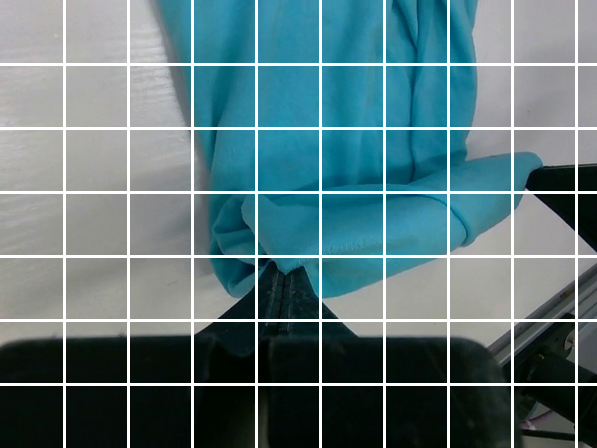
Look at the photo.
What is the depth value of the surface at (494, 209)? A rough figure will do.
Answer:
It's roughly 20 centimetres from the lens.
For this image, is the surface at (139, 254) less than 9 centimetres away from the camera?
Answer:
no
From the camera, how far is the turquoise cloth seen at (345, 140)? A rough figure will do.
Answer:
I'd estimate 21 centimetres.
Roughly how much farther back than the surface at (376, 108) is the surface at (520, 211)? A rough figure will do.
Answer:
That's about 13 centimetres.
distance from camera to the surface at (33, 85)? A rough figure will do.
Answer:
Maybe 14 centimetres.
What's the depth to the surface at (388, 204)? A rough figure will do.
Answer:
Somewhere near 18 centimetres.
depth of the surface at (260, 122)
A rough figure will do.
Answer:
The surface at (260, 122) sits about 18 centimetres away.
